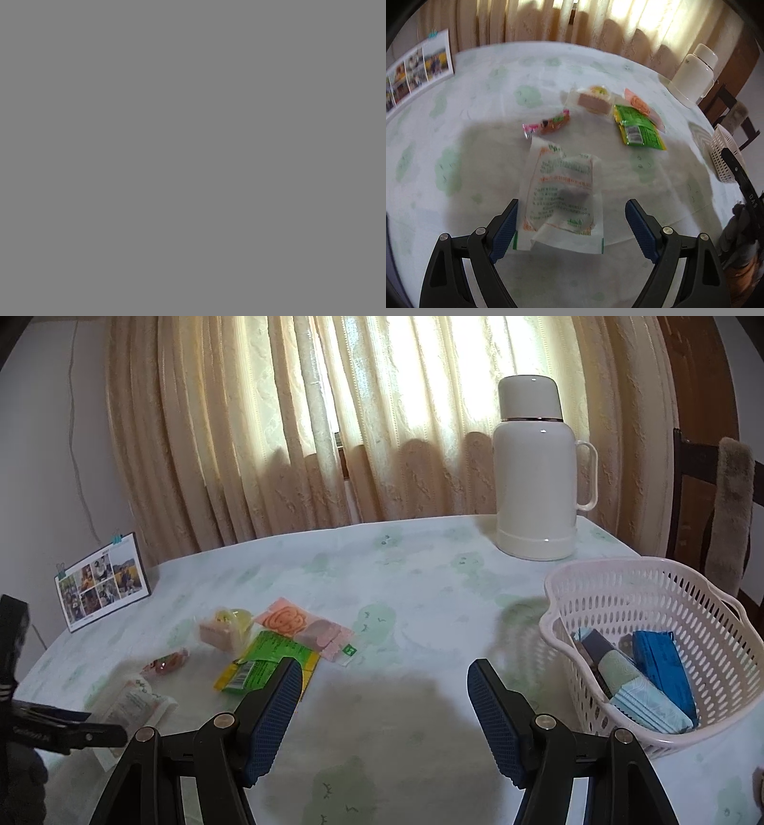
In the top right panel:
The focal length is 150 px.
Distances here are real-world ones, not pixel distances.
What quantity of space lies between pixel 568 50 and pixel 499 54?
0.641 ft

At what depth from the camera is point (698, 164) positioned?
22.7cm

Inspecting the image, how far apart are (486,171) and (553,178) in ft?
0.267

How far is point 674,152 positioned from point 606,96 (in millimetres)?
159

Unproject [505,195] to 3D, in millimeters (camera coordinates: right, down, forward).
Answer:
(-70, 35, 134)

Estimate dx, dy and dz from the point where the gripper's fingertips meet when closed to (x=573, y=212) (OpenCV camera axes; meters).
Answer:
(0.000, 0.009, -0.010)

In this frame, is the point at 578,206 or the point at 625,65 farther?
the point at 625,65

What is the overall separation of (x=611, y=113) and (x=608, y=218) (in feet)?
0.556

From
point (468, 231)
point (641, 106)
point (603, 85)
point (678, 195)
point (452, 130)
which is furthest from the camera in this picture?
point (603, 85)

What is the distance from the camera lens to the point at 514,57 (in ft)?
0.963

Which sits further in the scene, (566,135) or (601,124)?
(601,124)

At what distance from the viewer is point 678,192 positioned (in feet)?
0.585

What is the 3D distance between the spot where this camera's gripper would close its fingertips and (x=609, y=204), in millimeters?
46

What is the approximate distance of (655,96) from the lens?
0.325m

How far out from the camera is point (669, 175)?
0.191 metres

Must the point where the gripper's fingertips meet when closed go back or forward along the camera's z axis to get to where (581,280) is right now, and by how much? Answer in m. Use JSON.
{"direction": "back", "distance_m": 0.025}

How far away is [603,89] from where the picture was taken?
0.209 metres

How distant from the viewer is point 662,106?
11.90 inches

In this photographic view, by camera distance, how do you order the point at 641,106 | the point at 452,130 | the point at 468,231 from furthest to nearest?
the point at 641,106 > the point at 452,130 > the point at 468,231

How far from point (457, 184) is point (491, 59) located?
1.149ft

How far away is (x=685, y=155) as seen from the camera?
0.228 meters

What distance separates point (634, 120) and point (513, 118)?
18.7 centimetres

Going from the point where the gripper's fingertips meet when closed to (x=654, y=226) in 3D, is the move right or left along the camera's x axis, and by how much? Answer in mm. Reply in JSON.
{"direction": "right", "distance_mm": 49}

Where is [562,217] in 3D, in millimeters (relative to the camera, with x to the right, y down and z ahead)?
(-10, 48, 116)

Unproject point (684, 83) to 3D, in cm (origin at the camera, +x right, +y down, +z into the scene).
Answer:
(36.7, -25.7, 32.7)

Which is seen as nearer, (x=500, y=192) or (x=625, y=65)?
(x=500, y=192)

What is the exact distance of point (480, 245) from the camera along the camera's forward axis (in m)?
0.054
